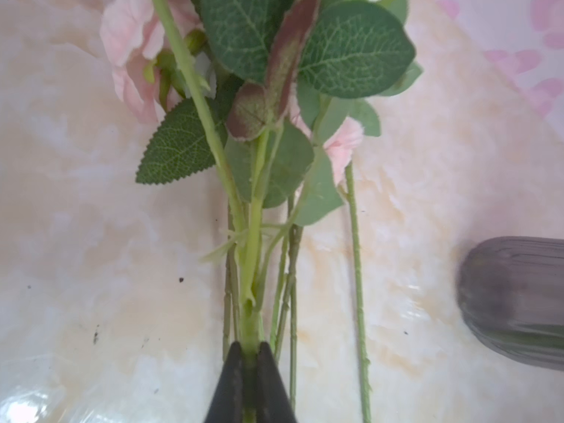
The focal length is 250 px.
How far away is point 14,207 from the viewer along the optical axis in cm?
11.6

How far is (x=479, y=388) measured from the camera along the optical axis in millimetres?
257

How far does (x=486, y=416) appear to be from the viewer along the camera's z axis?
0.842 feet

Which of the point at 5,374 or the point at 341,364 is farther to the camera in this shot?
the point at 341,364

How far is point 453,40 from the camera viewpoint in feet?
1.038

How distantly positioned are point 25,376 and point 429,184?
32.9cm

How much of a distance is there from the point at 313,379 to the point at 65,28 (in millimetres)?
271

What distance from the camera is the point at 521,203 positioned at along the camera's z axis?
1.078ft

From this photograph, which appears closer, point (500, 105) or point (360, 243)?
point (360, 243)

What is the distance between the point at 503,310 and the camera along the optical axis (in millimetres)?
229

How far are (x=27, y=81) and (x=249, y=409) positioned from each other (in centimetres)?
19.2

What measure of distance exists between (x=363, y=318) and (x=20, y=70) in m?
0.277

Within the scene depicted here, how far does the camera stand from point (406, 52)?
0.086m

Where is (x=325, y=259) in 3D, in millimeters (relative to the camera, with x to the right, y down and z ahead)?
(32, 35, 200)

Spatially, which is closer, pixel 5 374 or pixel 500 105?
pixel 5 374

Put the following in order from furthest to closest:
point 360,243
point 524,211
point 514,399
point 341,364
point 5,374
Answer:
1. point 524,211
2. point 514,399
3. point 360,243
4. point 341,364
5. point 5,374

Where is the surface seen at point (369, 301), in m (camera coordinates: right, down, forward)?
(0.069, 0.069, 0.214)

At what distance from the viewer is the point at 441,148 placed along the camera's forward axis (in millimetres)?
281

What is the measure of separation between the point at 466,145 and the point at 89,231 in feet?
1.172

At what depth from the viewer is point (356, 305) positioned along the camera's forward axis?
8.16 inches

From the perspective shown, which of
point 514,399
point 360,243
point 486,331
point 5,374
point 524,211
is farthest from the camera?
point 524,211

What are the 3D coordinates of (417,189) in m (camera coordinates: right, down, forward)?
(0.125, -0.019, 0.256)

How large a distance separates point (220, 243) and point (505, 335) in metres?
0.247
